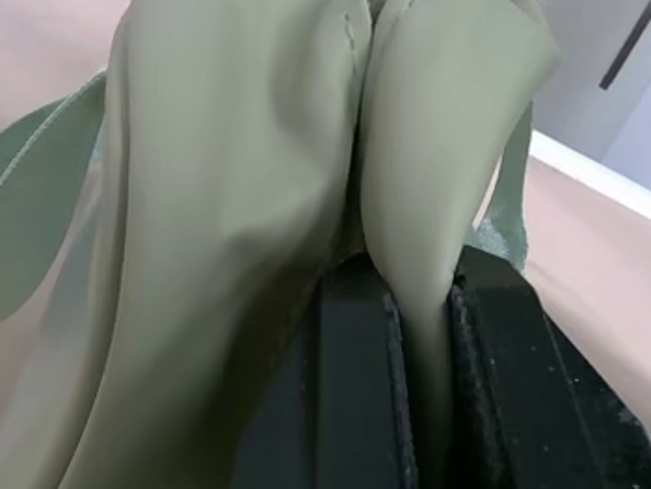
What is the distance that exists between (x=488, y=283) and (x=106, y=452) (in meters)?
0.044

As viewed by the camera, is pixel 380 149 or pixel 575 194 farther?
pixel 575 194

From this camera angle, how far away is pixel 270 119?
8.6 cm

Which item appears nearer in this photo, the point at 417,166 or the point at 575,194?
the point at 417,166

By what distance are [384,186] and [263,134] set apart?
0.016 meters

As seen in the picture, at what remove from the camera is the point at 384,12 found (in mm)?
93

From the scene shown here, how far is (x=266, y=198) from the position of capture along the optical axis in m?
0.083

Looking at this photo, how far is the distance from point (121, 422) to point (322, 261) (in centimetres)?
2.9

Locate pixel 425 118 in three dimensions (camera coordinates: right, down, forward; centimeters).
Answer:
(1.1, -1.4, 8.2)

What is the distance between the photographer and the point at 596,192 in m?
0.632

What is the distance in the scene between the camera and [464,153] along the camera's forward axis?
80mm

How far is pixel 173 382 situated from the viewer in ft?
0.262

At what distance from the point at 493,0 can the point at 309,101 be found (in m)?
0.030

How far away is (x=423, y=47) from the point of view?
0.292 feet

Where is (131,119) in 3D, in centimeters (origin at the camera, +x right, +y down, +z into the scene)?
(-2.2, -1.4, 8.3)

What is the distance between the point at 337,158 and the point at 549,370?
0.114 feet

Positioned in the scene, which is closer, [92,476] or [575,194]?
[92,476]

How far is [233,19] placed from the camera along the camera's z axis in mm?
91

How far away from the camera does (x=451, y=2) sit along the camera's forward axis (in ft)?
0.309

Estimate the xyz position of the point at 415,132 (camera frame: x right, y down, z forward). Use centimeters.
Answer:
(1.0, -1.2, 8.1)

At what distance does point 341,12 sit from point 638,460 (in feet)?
0.205
